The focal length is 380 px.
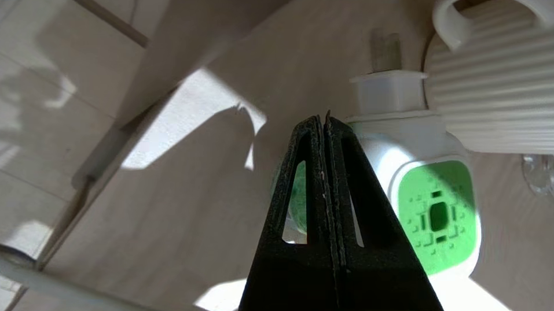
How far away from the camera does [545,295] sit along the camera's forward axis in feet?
0.935

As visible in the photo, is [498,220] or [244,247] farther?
[498,220]

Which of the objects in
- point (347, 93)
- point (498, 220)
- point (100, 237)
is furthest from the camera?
point (498, 220)

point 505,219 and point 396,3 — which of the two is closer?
point 396,3

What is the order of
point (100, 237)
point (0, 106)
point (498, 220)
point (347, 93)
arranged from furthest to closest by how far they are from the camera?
1. point (0, 106)
2. point (498, 220)
3. point (347, 93)
4. point (100, 237)

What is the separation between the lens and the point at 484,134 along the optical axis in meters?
0.208

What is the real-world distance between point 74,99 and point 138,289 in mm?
858

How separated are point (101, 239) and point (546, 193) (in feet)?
0.937

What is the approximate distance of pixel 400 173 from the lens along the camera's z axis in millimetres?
124

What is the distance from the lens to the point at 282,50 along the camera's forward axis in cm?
19.0

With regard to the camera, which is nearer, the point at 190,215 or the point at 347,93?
the point at 190,215

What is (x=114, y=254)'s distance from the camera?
0.161 metres

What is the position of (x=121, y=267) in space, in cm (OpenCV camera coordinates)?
(-6.6, 4.7, 16.2)

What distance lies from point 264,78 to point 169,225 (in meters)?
0.082

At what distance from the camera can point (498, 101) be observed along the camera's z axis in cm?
18.5

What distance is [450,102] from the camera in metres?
0.211

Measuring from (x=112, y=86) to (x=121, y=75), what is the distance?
3.7 centimetres

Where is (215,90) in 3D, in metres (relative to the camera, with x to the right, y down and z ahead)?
(-0.029, -0.031, 0.177)

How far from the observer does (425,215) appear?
12.9 centimetres

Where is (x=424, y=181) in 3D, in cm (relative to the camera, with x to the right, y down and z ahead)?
(5.1, 0.9, 12.8)

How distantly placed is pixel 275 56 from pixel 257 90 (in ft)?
0.065

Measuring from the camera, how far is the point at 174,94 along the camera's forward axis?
0.170 meters

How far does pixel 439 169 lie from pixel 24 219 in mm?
961
